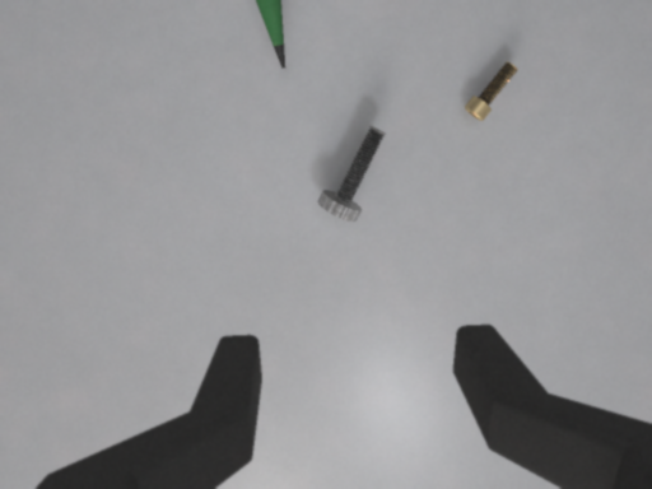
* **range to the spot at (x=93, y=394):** 12.3 in
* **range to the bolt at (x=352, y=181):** 9.9 in
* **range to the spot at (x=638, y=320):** 12.2 in
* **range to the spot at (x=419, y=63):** 9.7 in
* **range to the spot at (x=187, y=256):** 11.1 in
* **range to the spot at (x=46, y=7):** 9.1 in
